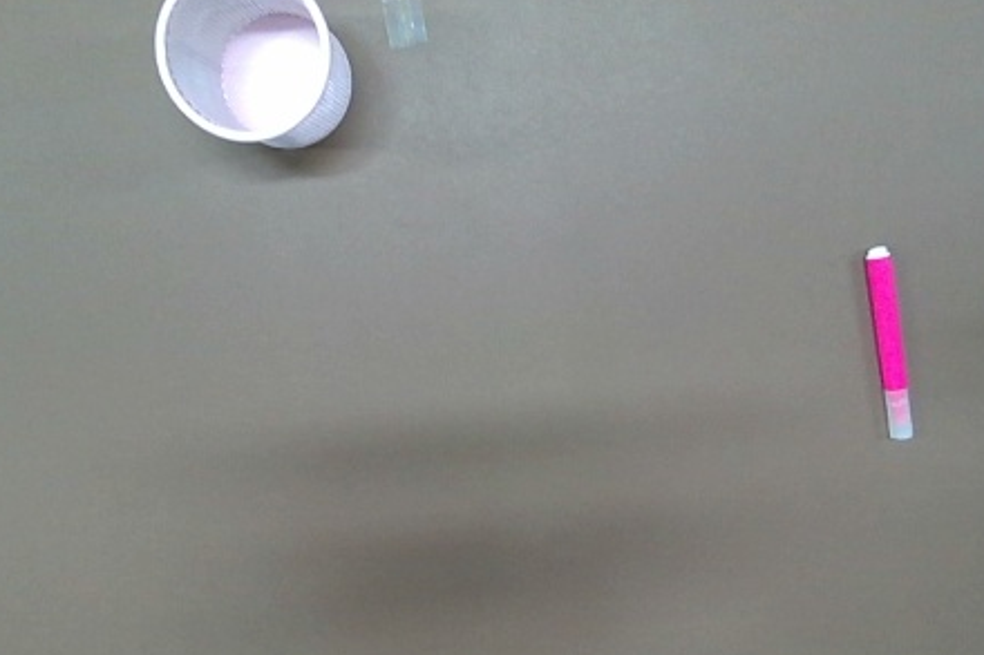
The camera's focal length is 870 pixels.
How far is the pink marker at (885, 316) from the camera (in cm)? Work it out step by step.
Actual size ≈ 13.5 cm
Opposite edges: (876, 246), (903, 439)
Size in pixels = √((903 − 876)² + (439 − 246)²) = 195 px
Depth = focal length × actual size ÷ size in pixels = 870 × 13.5 ÷ 195 = 60.2 cm
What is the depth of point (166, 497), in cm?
59.2
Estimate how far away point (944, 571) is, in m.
0.622
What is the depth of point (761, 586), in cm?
62.1
